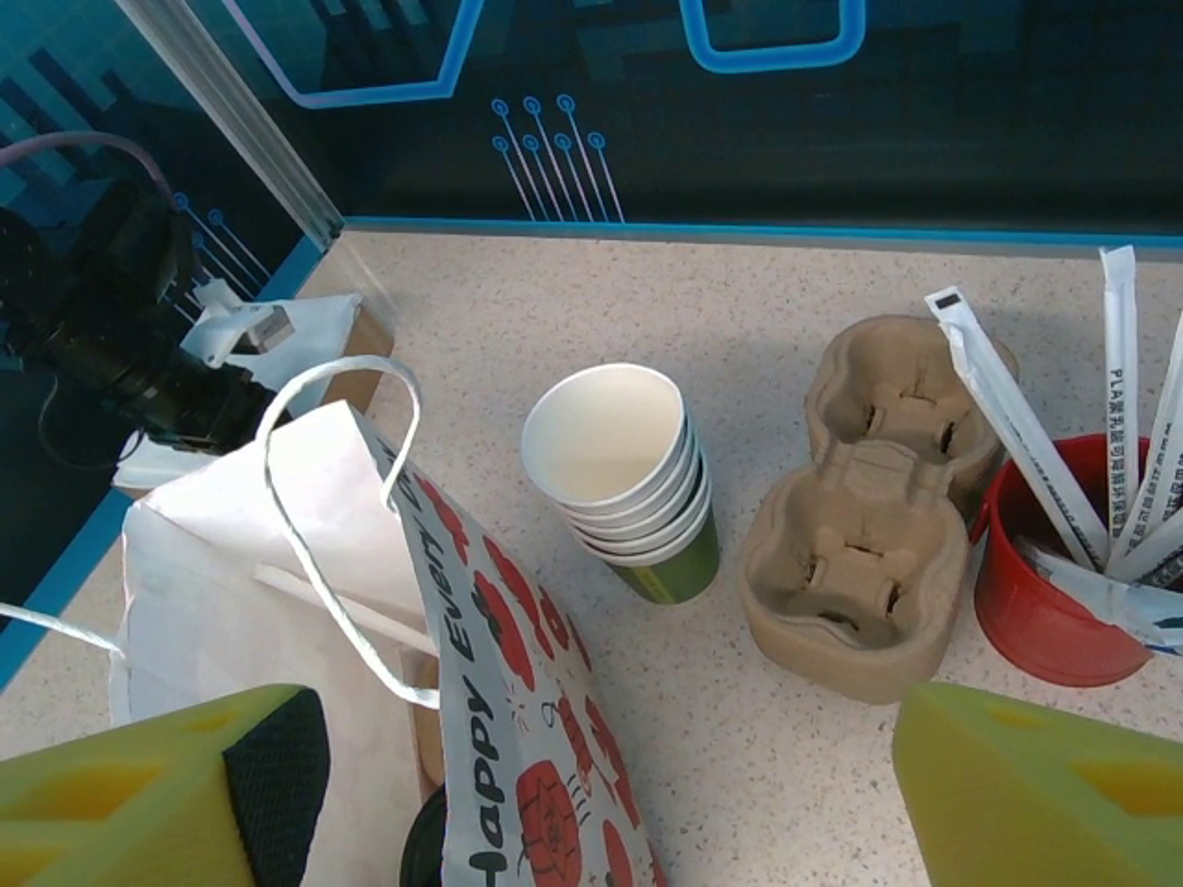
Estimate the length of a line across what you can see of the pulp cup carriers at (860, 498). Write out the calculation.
Actual size ~ 9.5 cm
Edges: (786, 474), (967, 533)
Size in pixels = sqrt((967 - 786)**2 + (533 - 474)**2) = 190 px
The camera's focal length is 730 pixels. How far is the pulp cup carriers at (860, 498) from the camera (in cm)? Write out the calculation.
Distance = focal length * actual size / size in pixels = 730 * 9.5 / 190 = 36.5 cm
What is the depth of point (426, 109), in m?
0.727
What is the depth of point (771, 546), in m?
0.387
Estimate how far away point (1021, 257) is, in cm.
56.1
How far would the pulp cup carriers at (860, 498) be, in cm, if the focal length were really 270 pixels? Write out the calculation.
Distance = focal length * actual size / size in pixels = 270 * 9.5 / 190 = 13.5 cm
